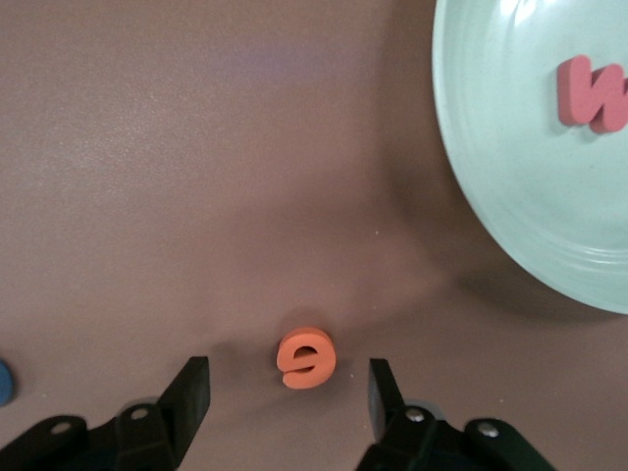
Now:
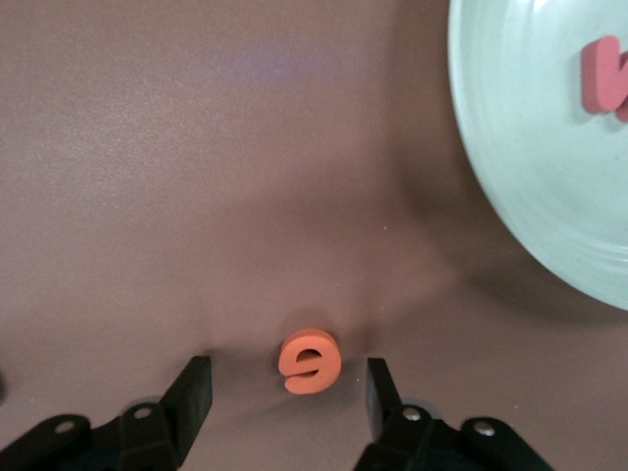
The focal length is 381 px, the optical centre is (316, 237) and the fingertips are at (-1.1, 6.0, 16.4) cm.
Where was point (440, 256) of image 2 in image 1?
[428, 259]
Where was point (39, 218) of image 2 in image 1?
[52, 224]
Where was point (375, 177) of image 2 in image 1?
[367, 184]
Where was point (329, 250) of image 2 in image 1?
[324, 253]
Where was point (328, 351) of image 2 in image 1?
[323, 348]
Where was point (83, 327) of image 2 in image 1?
[93, 326]
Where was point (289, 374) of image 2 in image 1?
[287, 370]
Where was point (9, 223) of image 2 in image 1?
[24, 228]
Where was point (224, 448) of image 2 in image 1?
[225, 442]
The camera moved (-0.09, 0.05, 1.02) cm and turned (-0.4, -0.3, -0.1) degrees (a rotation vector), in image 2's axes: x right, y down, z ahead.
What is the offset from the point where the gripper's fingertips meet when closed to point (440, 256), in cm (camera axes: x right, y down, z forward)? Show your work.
Same point in image 1: (428, 259)
Lens distortion: small
With the camera's turn undone = (428, 259) rotated by (0.4, 0.3, 0.1) degrees = (430, 257)
Shift in x = 430 − 440 = -10 px
Pixels from centre = 430 − 316 = 114 px
Depth = (focal length × move right − pixels from centre × move ahead) ÷ shift = (381 × (-0.09) − 114 × 1.02) ÷ (-10) = (-34.29 − 116.28) ÷ (-10) = -150.57 ÷ (-10) = 15.1 cm
Right of the camera = (x − centre x) × depth ÷ focal length = (440 − 316) × 15.1 ÷ 381 = 4.9 cm
Down from the camera = (y − centre y) × depth ÷ focal length = (256 − 237) × 15.1 ÷ 381 = 0.8 cm
Offset = (right, down, depth) − fingertips = (4.9, 0.8, 15.1) − (-1.1, 6.0, 16.4) = (6.0, -5.2, -1.3) cm
Is that point where the fingertips would close? no
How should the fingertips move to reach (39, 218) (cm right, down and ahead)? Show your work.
Same point in image 1: (52, 224)
Lens distortion: small
With the camera's turn undone = (52, 224) rotated by (0.4, 0.3, 0.1) degrees = (55, 221)
Shift in x = 55 − 39 = 16 px
Pixels from centre = 55 − 316 = -261 px
Depth = (focal length × move right − pixels from centre × move ahead) ÷ shift = (381 × (-0.09) − (-261) × 1.02) ÷ 16 = (-34.29 − (-266.22)) ÷ 16 = 231.93 ÷ 16 = 14.5 cm
Right of the camera ≈ -10.7 cm
Down from the camera ≈ -0.7 cm
Offset = (right, down, depth) − fingertips = (-10.7, -0.7, 14.5) − (-1.1, 6.0, 16.4) = (-9.6, -6.7, -1.9) cm
Is that point where the fingertips would close? no
